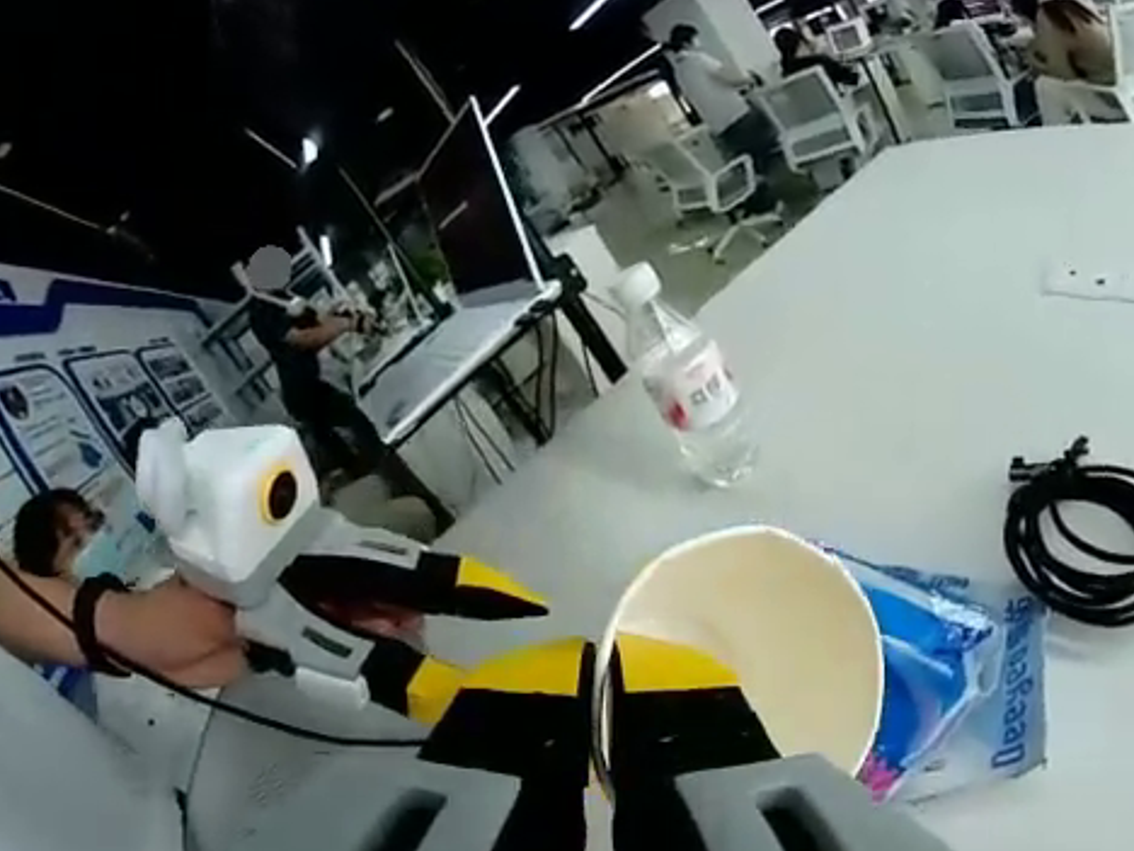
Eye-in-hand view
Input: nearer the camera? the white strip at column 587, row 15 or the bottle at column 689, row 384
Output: I'd say the bottle.
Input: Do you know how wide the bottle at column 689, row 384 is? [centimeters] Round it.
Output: Looks like 5 centimeters.
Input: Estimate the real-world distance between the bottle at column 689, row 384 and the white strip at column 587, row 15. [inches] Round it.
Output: Around 206 inches, point to point.
